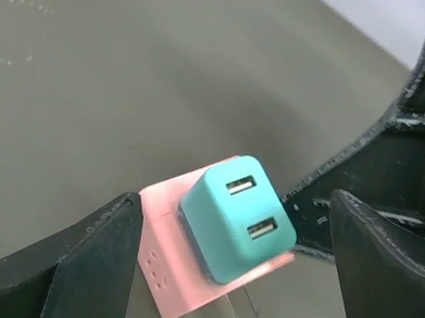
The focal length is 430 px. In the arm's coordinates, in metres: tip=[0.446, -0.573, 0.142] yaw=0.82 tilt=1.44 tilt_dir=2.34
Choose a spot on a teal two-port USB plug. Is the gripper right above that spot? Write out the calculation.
Teal two-port USB plug: pixel (237, 217)
Where the gripper would land: (204, 237)
Offset right in the picture ≈ 0.009 m
Offset up in the picture ≈ 0.005 m
Picture right, in the arm's axes = (cos(yaw), sin(yaw)) = (cos(0.82), sin(0.82)) = (0.682, 0.731)
Picture up, in the arm's axes = (-sin(yaw), cos(yaw)) = (-0.731, 0.682)
Move = offset right × picture right + offset up × picture up = 0.009 × (0.682, 0.731) + 0.005 × (-0.731, 0.682) = (0.002, 0.010) m
Goal = tip + move = (0.446, -0.573) + (0.002, 0.010) = (0.448, -0.563) m
Length of the move = √(0.002² + 0.010²) = 0.010 m
Lined up (within 0.02 m)? 0.010 < 0.02, so yes
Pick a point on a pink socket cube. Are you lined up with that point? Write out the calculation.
Pink socket cube: pixel (171, 271)
Where the gripper would land: (204, 237)
Offset right in the picture ≈ -0.009 m
Offset up in the picture ≈ -0.008 m
Picture right, in the arm's axes = (cos(yaw), sin(yaw)) = (cos(0.82), sin(0.82)) = (0.682, 0.731)
Picture up, in the arm's axes = (-sin(yaw), cos(yaw)) = (-0.731, 0.682)
Move = offset right × picture right + offset up × picture up = -0.009 × (0.682, 0.731) + (-0.008) × (-0.731, 0.682) = (0.000, -0.012) m
Goal = tip + move = (0.446, -0.573) + (0.000, -0.012) = (0.446, -0.585) m
Length of the move = √(0.000² + (-0.012)²) = 0.012 m
Lined up (within 0.02 m)? 0.012 < 0.02, so yes
